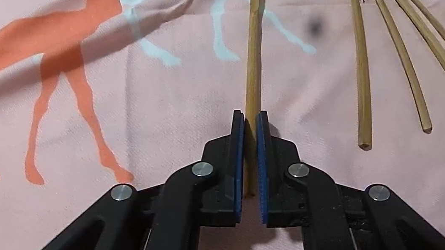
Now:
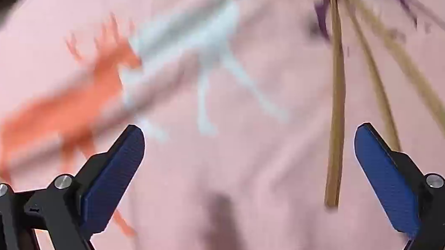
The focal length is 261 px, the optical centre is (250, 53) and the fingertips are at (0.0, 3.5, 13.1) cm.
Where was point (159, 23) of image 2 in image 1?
out of view
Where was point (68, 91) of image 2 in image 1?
[56, 13]
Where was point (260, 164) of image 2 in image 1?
[286, 95]
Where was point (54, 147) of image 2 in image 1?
[34, 74]
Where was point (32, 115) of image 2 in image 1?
[10, 39]
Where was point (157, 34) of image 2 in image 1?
out of view
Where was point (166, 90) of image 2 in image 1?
[175, 14]
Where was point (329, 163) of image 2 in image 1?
[360, 103]
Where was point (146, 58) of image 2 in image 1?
out of view
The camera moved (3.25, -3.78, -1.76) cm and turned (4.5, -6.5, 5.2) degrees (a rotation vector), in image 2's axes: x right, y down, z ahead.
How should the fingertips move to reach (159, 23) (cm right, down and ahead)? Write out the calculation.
Match in image 1: out of view, so can't triangulate
Depth by eye ≈ 23.5 cm
Right of the camera ≈ -8.6 cm
Down from the camera ≈ -2.8 cm
Offset = (right, down, depth) - fingertips = (-8.6, -2.8, 23.5) - (0.0, 3.5, 13.1) = (-8.6, -6.3, 10.4) cm
Between the fingers? no
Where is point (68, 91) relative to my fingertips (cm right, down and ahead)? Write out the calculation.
Match in image 1: (56, 13)
Lens distortion: too large to triangulate
Depth by eye ≈ 18.5 cm
Right of the camera ≈ -15.9 cm
Down from the camera ≈ 3.2 cm
Offset = (right, down, depth) - fingertips = (-15.9, 3.2, 18.5) - (0.0, 3.5, 13.1) = (-15.9, -0.3, 5.4) cm
Between the fingers? no
